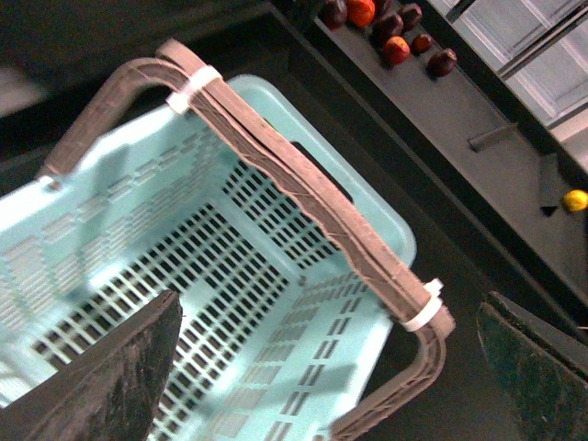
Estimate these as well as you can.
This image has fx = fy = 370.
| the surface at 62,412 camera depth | 60 millimetres |
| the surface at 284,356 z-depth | 428 millimetres |
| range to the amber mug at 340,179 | amber mug not found |
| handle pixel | 303,192 |
